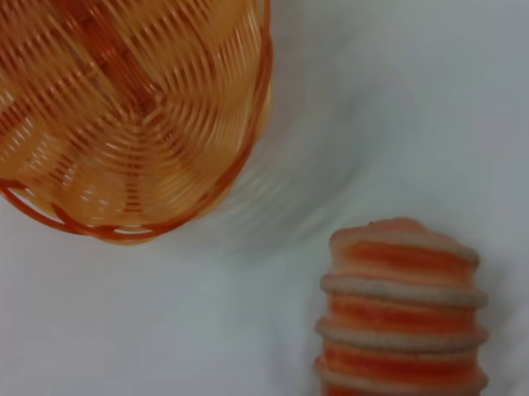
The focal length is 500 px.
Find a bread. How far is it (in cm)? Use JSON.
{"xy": [402, 317], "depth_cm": 16.4}
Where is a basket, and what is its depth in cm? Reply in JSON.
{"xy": [124, 115], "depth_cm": 19.6}
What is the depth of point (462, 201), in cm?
20.0
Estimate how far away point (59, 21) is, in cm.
20.2
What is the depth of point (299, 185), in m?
0.206
